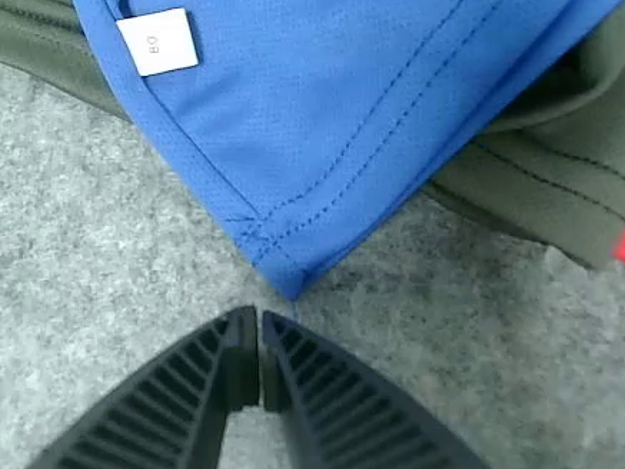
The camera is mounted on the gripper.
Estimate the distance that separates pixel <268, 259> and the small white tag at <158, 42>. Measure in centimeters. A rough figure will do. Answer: ~5 cm
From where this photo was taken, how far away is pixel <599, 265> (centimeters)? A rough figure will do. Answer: ~15 cm
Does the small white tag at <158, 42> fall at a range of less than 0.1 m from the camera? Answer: No
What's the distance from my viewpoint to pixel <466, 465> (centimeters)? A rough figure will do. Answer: ~9 cm
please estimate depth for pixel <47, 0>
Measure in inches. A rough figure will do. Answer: ~7 in
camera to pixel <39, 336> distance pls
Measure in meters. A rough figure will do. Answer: ~0.17 m
